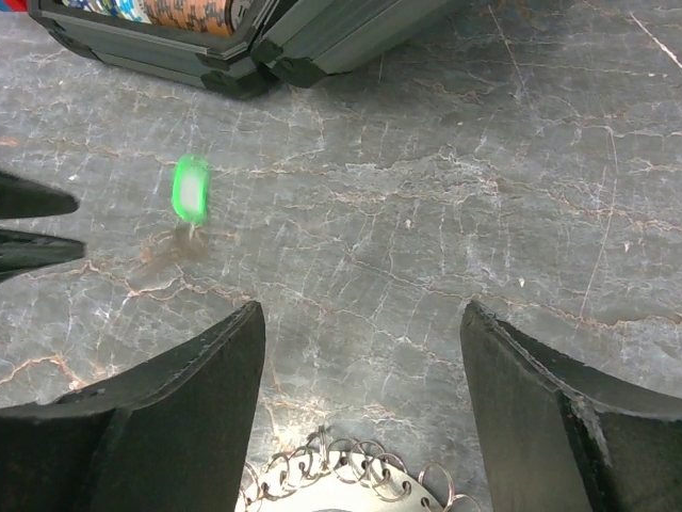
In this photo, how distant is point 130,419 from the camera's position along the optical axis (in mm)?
65

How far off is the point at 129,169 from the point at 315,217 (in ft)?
0.524

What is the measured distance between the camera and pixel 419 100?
301 mm

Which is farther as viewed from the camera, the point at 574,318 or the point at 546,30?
the point at 546,30

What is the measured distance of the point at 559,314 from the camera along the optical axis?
0.232 metres

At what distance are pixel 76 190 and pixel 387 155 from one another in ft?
0.791

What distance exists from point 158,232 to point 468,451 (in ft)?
0.794

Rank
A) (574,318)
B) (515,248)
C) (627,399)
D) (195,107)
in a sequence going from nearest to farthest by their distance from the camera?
(627,399)
(574,318)
(515,248)
(195,107)

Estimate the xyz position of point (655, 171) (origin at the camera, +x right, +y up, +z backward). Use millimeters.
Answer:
(173, 47, -242)

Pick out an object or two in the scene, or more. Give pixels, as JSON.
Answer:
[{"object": "green tag", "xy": [191, 189]}]

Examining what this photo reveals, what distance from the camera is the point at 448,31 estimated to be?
31.4 centimetres

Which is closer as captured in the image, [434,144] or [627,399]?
[627,399]

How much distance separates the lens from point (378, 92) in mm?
313

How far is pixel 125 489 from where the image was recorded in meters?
0.065

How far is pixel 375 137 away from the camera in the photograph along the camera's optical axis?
0.987ft

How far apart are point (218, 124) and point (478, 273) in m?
0.217

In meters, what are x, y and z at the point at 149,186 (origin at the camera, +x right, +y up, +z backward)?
(-0.138, 0.051, -0.341)

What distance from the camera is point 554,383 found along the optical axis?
79 mm
